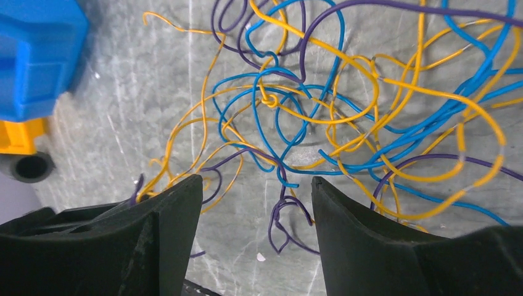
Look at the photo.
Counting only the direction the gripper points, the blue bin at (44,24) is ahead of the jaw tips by thirteen centimetres.
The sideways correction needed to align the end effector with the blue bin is seventeen centimetres left.
